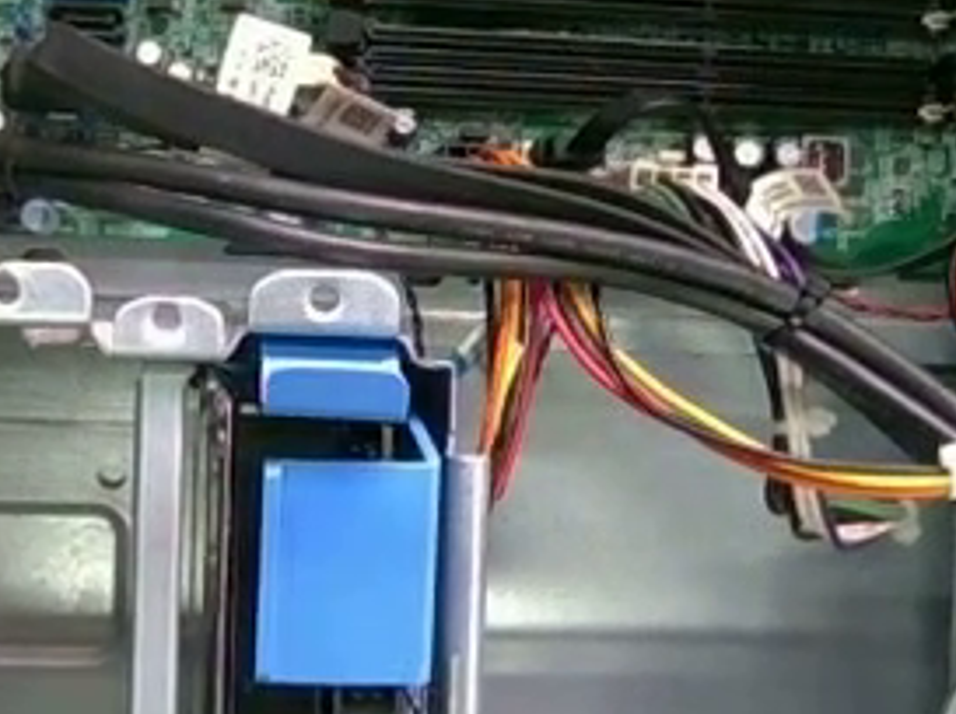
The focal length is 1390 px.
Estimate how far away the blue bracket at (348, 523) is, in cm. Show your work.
Physical span ≈ 4.0 cm
Edge pixels: (346, 688), (351, 341)
Apparent span = √((351 - 346)² + (688 - 341)²) = 347 px
Distance = focal length · physical span / apparent span = 1390 · 4.0 / 347 = 16.0 cm
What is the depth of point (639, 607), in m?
0.327
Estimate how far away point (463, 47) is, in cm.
29.6
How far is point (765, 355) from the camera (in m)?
0.259
